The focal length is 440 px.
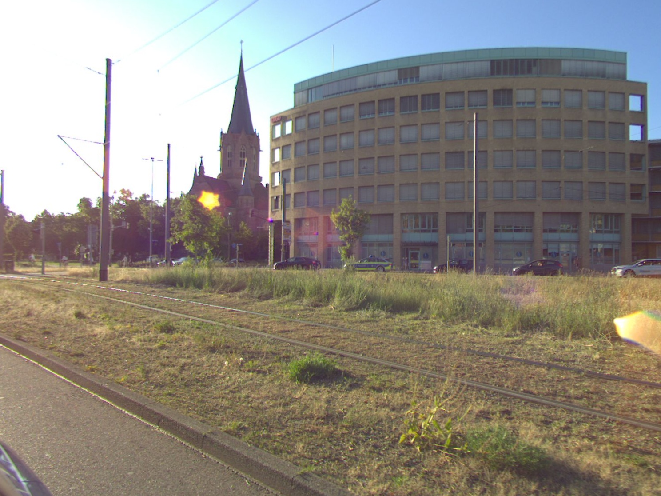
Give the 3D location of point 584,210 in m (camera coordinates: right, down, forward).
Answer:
(29.42, -4.27, 49.33)

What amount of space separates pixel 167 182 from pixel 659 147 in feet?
193

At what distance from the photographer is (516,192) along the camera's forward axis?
164 ft

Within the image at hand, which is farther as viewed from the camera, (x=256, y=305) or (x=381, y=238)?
(x=381, y=238)

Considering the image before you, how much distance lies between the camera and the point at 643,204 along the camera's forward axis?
50.1 m

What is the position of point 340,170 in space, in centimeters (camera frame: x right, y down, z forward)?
(144, -984, 5790)

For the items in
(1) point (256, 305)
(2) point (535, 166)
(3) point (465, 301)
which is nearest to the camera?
(3) point (465, 301)

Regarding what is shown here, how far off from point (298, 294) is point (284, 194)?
45.5m

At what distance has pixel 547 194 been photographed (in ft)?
162

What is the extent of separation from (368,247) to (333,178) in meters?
10.0

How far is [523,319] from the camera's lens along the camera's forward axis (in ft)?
27.3

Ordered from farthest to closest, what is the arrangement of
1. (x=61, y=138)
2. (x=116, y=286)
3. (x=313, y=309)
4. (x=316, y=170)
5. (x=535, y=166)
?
(x=316, y=170)
(x=535, y=166)
(x=61, y=138)
(x=116, y=286)
(x=313, y=309)

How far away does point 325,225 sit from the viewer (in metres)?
59.6

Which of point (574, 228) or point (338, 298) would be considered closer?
point (338, 298)

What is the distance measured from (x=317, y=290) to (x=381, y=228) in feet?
140

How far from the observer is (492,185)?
50.3m

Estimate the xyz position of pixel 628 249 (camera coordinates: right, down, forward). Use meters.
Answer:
(34.92, 0.13, 49.61)

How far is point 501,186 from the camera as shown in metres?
50.2

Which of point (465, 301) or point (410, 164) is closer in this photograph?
point (465, 301)

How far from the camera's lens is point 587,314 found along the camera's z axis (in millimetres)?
7760

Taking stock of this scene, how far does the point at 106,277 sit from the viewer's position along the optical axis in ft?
78.9

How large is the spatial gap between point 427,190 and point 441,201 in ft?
7.06

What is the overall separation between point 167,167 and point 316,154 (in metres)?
24.0
